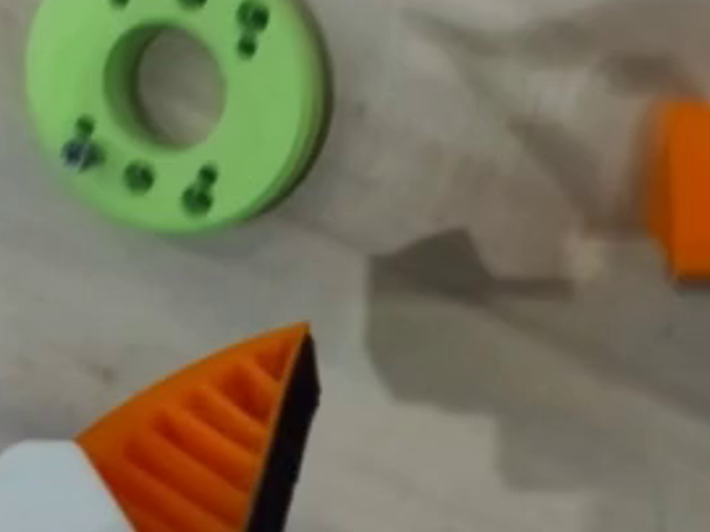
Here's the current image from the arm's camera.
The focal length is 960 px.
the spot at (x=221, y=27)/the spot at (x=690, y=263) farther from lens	The spot at (x=221, y=27).
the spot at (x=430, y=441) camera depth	33.2 cm.
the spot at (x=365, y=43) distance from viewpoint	31.0 cm.
